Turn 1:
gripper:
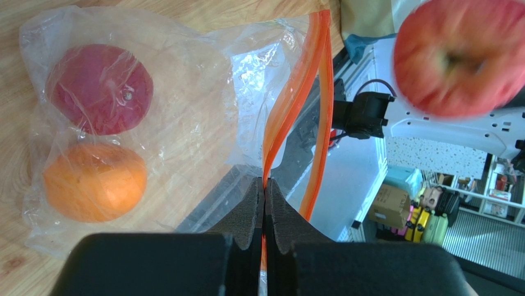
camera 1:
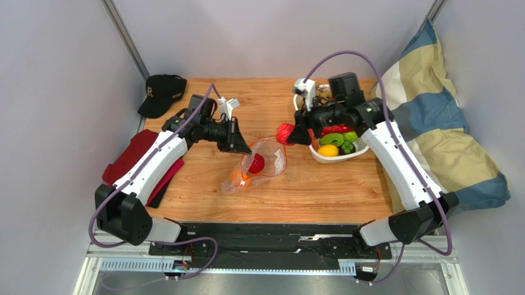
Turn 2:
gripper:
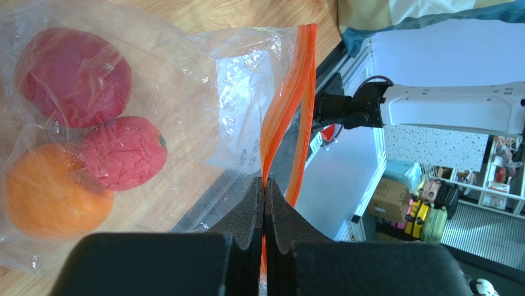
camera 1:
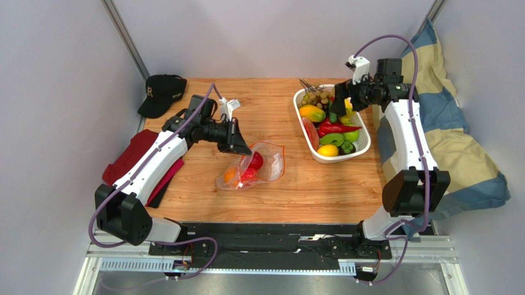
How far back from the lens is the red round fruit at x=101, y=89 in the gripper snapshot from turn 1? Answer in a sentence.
The red round fruit at x=101, y=89 in the gripper snapshot from turn 1 sits about 0.256m away.
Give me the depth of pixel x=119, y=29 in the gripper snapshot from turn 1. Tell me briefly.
Approximately 0.272m.
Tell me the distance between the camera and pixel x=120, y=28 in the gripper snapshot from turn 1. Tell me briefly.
Close to 0.272m.
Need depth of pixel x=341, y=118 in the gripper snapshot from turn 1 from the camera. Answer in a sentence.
The depth is 0.551m.
